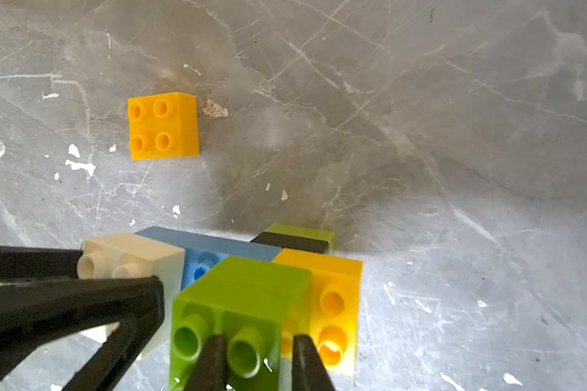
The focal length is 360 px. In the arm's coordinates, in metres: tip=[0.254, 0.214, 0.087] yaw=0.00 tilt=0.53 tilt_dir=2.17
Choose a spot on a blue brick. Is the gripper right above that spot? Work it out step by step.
Blue brick: at (207, 249)
Spot straight below the gripper: (258, 353)
Offset right in the picture ≈ -0.030 m
Offset up in the picture ≈ 0.013 m
Picture right, in the arm's axes = (cos(yaw), sin(yaw)) = (cos(0.00), sin(0.00)) = (1.000, 0.000)
Picture up, in the arm's axes = (-sin(yaw), cos(yaw)) = (0.000, 1.000)
Move = offset right × picture right + offset up × picture up = -0.030 × (1.000, 0.000) + 0.013 × (0.000, 1.000) = (-0.030, 0.013) m
Goal = tip + move = (0.254, 0.214) + (-0.030, 0.013) = (0.224, 0.227) m
Distance to move = √((-0.030)² + 0.013²) = 0.033 m
Lined up (within 0.02 m)? 0.033 ≥ 0.02, so no
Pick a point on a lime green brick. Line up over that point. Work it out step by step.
Lime green brick: at (283, 229)
Spot straight below the gripper: (258, 353)
Offset right in the picture ≈ -0.012 m (measured parallel to the ground, though from here the point appears right of the landing spot)
Offset up in the picture ≈ 0.011 m
Picture right, in the arm's axes = (cos(yaw), sin(yaw)) = (cos(0.00), sin(0.00)) = (1.000, 0.000)
Picture up, in the arm's axes = (-sin(yaw), cos(yaw)) = (0.000, 1.000)
Move = offset right × picture right + offset up × picture up = -0.012 × (1.000, 0.000) + 0.011 × (0.000, 1.000) = (-0.012, 0.011) m
Goal = tip + move = (0.254, 0.214) + (-0.012, 0.011) = (0.242, 0.225) m
Distance to move = √((-0.012)² + 0.011²) = 0.016 m
Lined up before moving (within 0.02 m)? 0.016 < 0.02, so yes
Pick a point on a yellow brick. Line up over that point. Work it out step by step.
Yellow brick: at (163, 116)
Spot straight below the gripper: (258, 353)
Offset right in the picture ≈ -0.068 m
Offset up in the picture ≈ 0.061 m
Picture right, in the arm's axes = (cos(yaw), sin(yaw)) = (cos(0.00), sin(0.00)) = (1.000, 0.000)
Picture up, in the arm's axes = (-sin(yaw), cos(yaw)) = (0.000, 1.000)
Move = offset right × picture right + offset up × picture up = -0.068 × (1.000, 0.000) + 0.061 × (0.000, 1.000) = (-0.068, 0.061) m
Goal = tip + move = (0.254, 0.214) + (-0.068, 0.061) = (0.186, 0.275) m
Distance to move = √((-0.068)² + 0.061²) = 0.091 m
Lined up before moving (within 0.02 m)? 0.091 ≥ 0.02, so no
